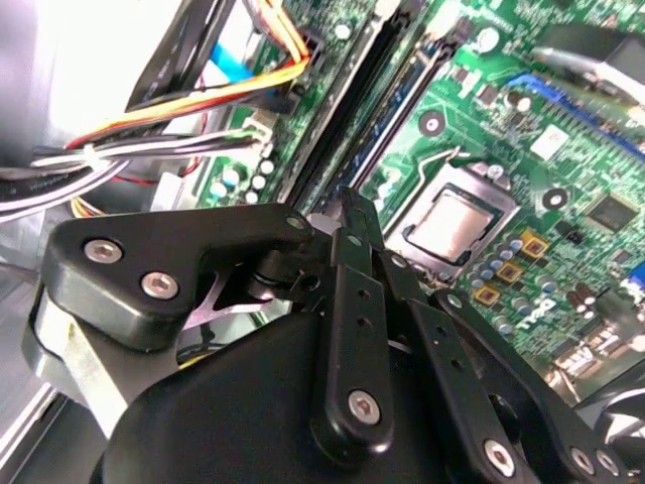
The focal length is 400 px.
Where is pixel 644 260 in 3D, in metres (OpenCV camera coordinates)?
(0.174, 0.012, 0.212)

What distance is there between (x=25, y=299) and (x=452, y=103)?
19.4 centimetres

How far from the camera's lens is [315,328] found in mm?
87

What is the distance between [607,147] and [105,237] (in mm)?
206

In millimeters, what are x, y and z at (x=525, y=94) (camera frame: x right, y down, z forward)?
(86, -61, 167)

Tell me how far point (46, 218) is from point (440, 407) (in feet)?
0.56

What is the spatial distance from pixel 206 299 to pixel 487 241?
15.6 cm

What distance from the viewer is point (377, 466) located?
0.06 metres

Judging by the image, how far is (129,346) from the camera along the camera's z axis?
0.234ft

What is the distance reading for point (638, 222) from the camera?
0.656 feet

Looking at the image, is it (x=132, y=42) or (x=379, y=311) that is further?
(x=132, y=42)

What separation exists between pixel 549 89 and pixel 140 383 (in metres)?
0.17

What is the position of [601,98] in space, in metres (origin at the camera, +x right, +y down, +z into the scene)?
(0.082, -0.041, 0.115)

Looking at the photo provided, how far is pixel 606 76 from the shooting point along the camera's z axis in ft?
0.34

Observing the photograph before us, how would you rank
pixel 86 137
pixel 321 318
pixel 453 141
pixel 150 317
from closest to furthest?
pixel 150 317, pixel 321 318, pixel 86 137, pixel 453 141

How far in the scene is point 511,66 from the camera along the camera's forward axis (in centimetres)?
16.5

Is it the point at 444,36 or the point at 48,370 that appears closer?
the point at 48,370

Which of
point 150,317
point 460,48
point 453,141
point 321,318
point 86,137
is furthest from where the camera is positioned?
point 453,141

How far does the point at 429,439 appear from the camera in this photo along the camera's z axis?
7.4cm

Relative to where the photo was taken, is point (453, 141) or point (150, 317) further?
point (453, 141)

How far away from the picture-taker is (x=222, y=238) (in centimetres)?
9.6

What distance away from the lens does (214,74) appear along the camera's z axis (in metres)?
0.15
